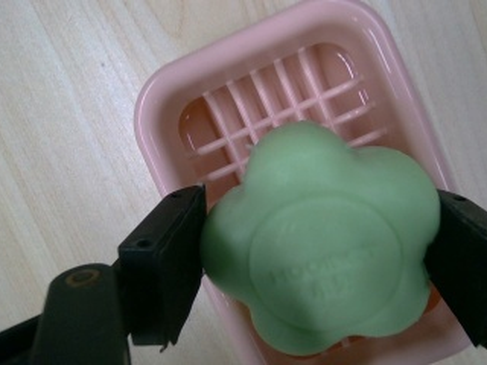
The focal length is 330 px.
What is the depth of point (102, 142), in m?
0.133
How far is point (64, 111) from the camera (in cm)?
13.2
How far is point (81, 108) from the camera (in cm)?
13.2
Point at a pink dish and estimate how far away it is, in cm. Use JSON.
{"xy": [309, 66], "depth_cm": 11.5}
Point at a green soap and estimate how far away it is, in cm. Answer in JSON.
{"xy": [318, 233], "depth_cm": 6.9}
